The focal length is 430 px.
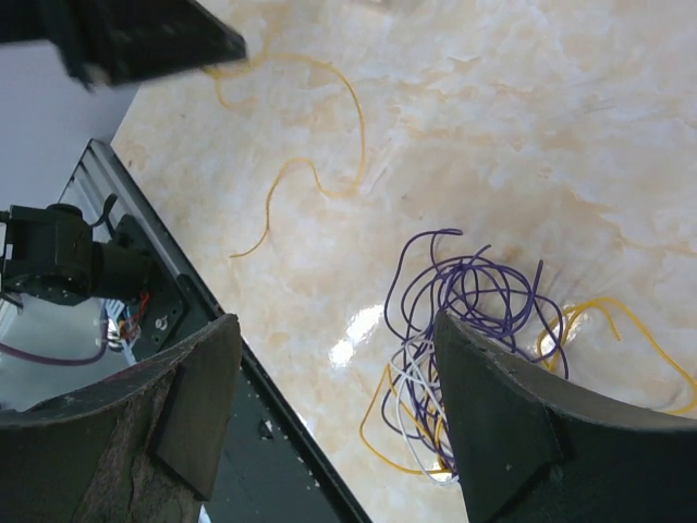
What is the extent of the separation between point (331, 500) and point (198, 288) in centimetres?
25.8

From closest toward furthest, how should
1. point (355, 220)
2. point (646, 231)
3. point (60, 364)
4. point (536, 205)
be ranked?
1. point (646, 231)
2. point (536, 205)
3. point (355, 220)
4. point (60, 364)

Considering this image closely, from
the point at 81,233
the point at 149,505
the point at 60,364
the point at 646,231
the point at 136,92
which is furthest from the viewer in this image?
the point at 136,92

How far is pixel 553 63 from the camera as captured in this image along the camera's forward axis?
11.37 inches

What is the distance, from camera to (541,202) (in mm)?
278

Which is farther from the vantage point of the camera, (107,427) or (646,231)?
(646,231)

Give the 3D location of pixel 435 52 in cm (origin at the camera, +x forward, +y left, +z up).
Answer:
(34.4, -7.0, 17.2)

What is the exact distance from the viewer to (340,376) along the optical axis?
1.118 ft

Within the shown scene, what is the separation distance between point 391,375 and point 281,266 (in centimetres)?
14.9

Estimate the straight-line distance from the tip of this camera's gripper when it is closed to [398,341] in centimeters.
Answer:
17.8

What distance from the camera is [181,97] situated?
1.807 ft

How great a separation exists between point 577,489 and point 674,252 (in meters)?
0.230

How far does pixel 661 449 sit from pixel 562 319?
0.768 feet

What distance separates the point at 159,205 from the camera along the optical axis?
21.01 inches

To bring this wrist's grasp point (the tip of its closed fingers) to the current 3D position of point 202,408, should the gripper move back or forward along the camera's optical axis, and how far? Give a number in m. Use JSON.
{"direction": "back", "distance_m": 0.044}

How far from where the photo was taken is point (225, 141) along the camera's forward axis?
0.480 m

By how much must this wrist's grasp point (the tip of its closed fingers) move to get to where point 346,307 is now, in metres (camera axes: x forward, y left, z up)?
(0.200, -0.002, -0.015)

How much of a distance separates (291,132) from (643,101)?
0.290 meters

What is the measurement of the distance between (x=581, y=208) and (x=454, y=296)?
97mm

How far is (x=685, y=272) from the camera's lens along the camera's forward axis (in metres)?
0.229

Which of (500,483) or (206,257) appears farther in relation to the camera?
(206,257)

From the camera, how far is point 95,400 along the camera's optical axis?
75mm

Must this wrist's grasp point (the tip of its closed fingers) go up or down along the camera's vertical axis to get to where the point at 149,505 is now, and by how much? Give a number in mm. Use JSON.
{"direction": "down", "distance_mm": 24}

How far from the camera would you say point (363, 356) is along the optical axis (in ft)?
1.091

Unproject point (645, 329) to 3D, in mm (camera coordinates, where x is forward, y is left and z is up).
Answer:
(234, -165, -36)

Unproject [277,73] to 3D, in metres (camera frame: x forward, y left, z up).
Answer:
(0.450, 0.076, 0.203)

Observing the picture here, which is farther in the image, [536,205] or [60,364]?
[60,364]
